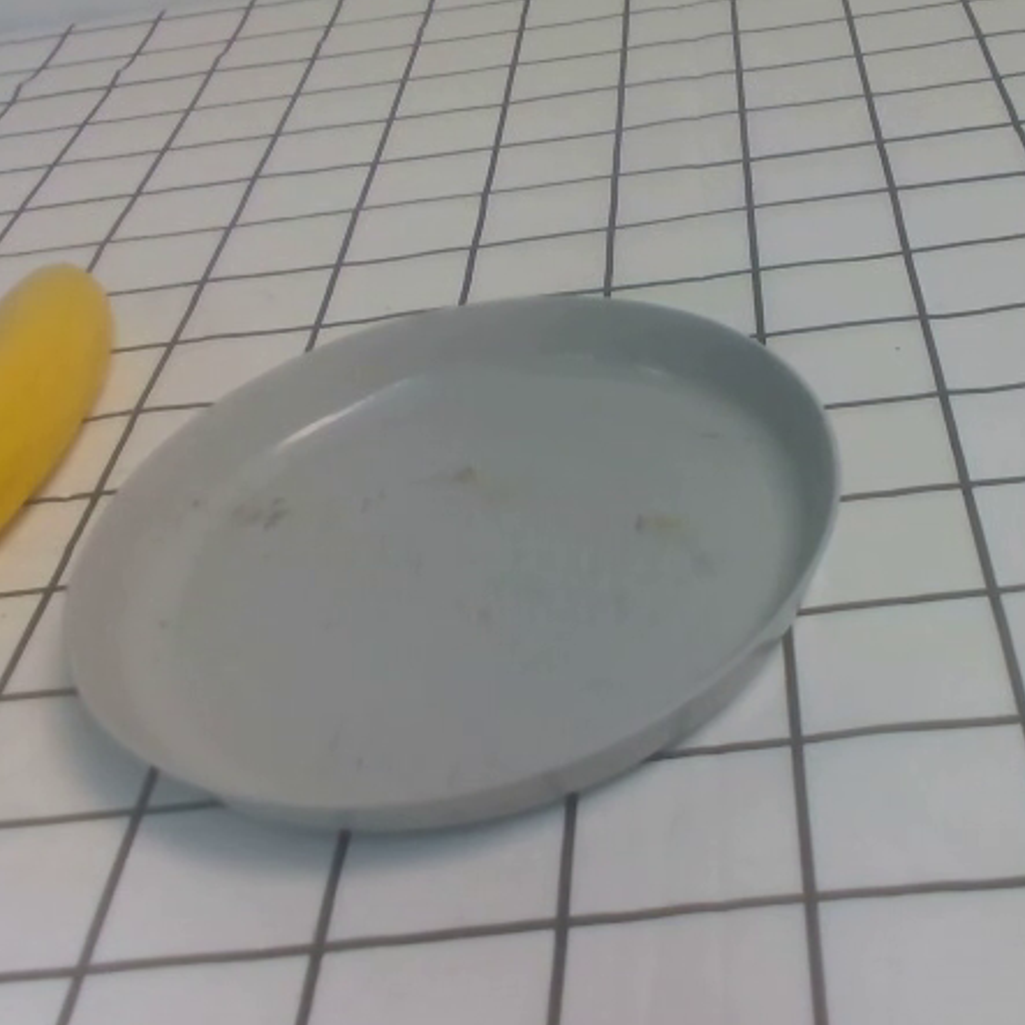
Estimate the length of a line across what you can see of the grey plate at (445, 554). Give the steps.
Real span ≈ 18.8 cm
Edge pixels: (63, 632), (837, 503)
Span in the image = √((837 - 63)² + (632 - 503)²) = 785 px
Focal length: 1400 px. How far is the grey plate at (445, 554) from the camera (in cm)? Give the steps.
Distance from the camera = focal length × real span / span in the image = 1400 × 18.8 / 785 = 33.5 cm
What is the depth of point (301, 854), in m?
0.298
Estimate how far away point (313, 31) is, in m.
0.664
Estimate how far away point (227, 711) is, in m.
0.331
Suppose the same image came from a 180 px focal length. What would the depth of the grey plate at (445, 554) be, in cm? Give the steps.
Distance from the camera = focal length × real span / span in the image = 180 × 18.8 / 785 = 4.3 cm
